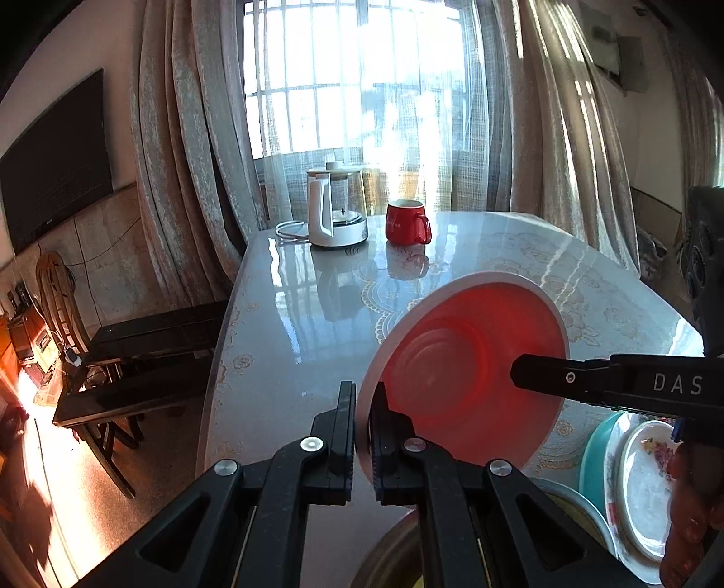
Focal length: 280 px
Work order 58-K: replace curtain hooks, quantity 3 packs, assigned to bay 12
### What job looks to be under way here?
Moving or stacking bowls

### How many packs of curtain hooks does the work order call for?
3 packs

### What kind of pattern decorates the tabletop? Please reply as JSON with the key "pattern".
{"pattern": "floral"}

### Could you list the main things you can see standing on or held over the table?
Kettle, mug, bowls, plate, grippers

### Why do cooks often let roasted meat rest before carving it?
So it keeps its juices

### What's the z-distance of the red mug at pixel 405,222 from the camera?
Roughly 0.543 m.

